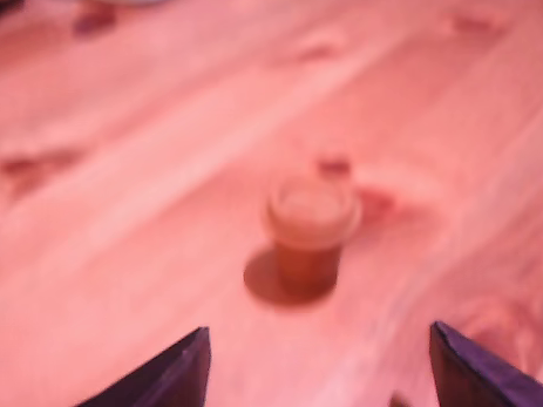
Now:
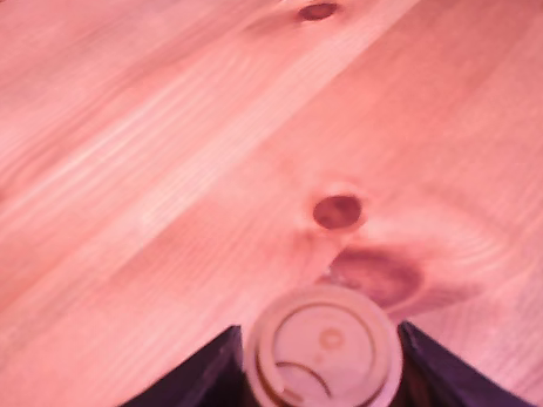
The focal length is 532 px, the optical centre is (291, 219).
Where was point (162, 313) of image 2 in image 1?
[210, 221]
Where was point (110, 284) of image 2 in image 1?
[172, 204]
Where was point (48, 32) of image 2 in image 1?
[115, 62]
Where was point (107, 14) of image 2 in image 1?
[158, 53]
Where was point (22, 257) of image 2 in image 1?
[107, 189]
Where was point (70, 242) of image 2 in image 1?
[141, 181]
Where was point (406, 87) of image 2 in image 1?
[382, 98]
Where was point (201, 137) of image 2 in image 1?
[232, 125]
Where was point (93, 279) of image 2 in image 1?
[159, 202]
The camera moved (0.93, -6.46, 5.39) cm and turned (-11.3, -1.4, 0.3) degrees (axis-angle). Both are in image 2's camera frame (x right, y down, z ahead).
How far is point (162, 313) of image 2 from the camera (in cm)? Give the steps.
Match in image 1: (210, 221)
Lens distortion: small
With the camera's turn undone = (210, 221) rotated by (11.3, 1.4, -0.3) degrees = (222, 115)
Shift in y = 115 − 313 = -198 px
Pixels from centre = 115 − 219 = -104 px
Depth = (focal length × move down − pixels from centre × move ahead) ÷ shift = (532 × (-6.46) − (-104) × 5.39) ÷ (-198) = (-3436.72 − (-560.56)) ÷ (-198) = -2876.16 ÷ (-198) = 14.5 cm
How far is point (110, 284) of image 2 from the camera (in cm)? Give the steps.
Match in image 1: (172, 204)
Lens distortion: small
With the camera's turn undone = (172, 204) rotated by (11.3, 1.4, -0.3) degrees = (182, 98)
Shift in y = 98 − 284 = -186 px
Pixels from centre = 98 − 219 = -121 px
Depth = (focal length × move down − pixels from centre × move ahead) ÷ shift = (532 × (-6.46) − (-121) × 5.39) ÷ (-186) = (-3436.72 − (-652.19)) ÷ (-186) = -2784.53 ÷ (-186) = 15.0 cm
